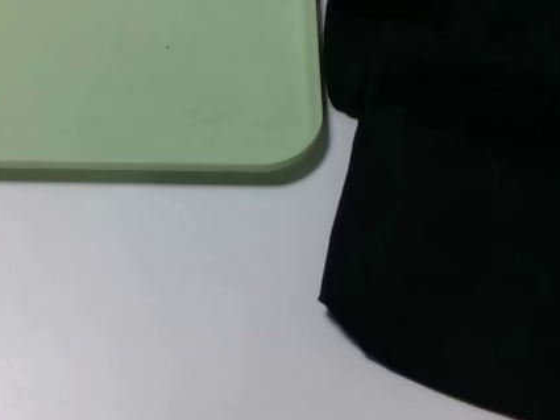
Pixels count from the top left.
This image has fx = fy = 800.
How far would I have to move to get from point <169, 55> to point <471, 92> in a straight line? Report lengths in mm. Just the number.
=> 161
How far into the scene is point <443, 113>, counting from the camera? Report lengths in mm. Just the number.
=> 417
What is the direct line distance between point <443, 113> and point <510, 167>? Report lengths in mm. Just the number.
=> 44
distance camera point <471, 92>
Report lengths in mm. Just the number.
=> 423
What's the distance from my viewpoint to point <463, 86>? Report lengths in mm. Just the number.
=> 425
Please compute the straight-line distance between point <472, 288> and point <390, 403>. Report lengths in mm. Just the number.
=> 66
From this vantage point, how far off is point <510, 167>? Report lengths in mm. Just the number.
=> 401
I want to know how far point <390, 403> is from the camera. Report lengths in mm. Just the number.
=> 346
